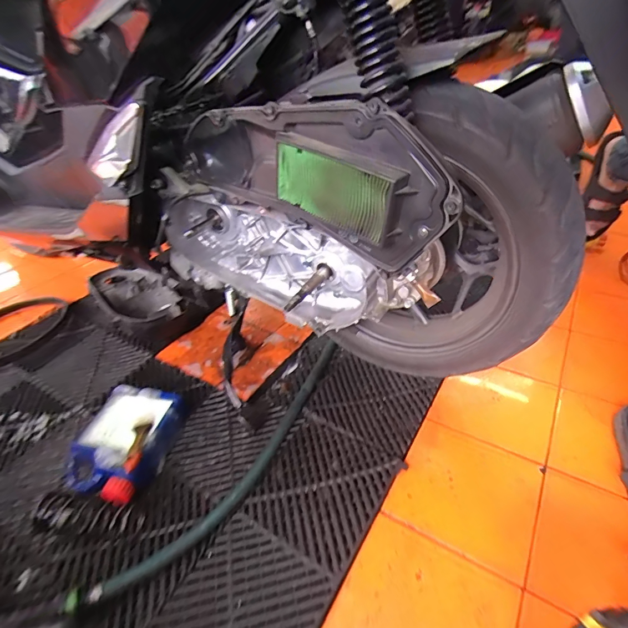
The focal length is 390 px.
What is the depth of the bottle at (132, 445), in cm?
68.7
